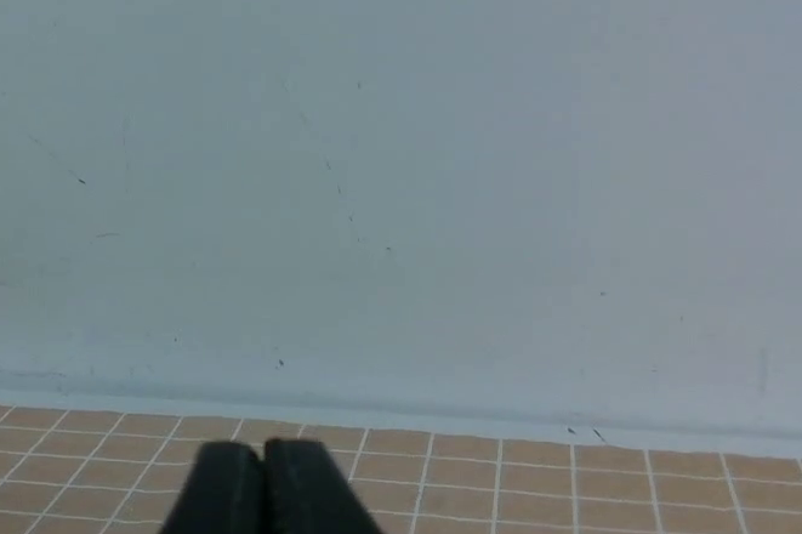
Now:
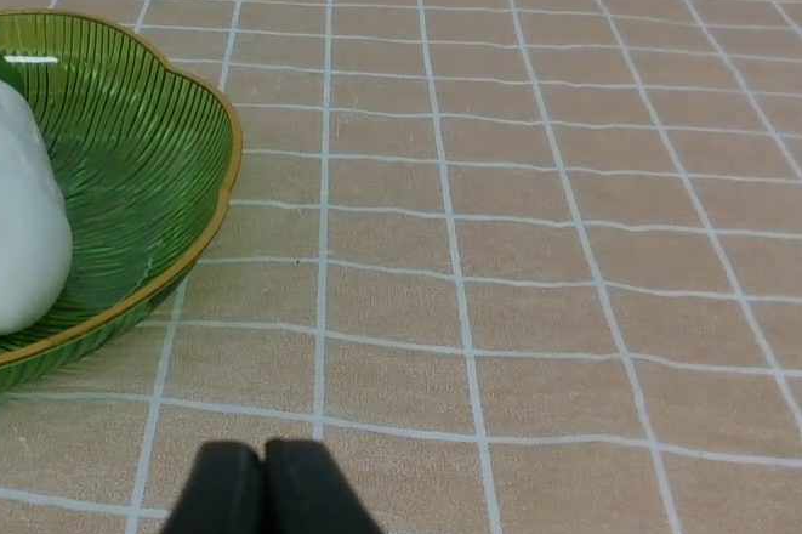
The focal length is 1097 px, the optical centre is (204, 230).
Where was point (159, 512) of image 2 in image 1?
out of view
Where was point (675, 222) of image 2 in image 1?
out of view
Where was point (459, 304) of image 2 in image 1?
out of view
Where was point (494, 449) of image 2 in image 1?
out of view
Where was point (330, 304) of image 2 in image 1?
out of view
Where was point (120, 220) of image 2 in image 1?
out of view
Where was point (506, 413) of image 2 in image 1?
out of view
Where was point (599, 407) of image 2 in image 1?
out of view
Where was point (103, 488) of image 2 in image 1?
out of view
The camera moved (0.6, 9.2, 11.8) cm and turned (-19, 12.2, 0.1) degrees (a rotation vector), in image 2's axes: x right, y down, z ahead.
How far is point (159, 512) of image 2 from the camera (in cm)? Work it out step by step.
In image 1: out of view, so can't triangulate
Depth by eye ≈ 29.6 cm
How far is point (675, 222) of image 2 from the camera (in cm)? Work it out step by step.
In image 1: out of view, so can't triangulate
Depth by eye ≈ 42.8 cm
